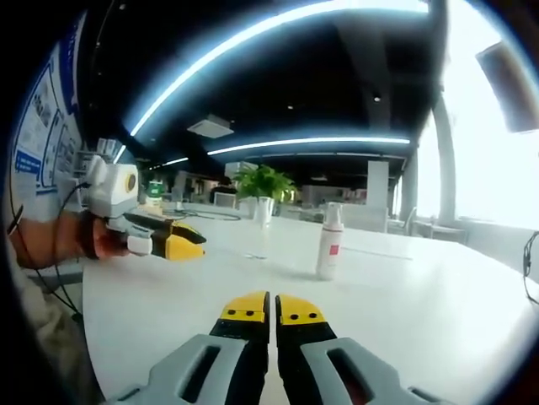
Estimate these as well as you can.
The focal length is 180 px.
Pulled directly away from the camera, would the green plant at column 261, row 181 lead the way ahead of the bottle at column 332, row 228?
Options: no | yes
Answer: yes
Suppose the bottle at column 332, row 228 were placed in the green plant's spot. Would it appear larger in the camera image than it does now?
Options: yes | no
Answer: no
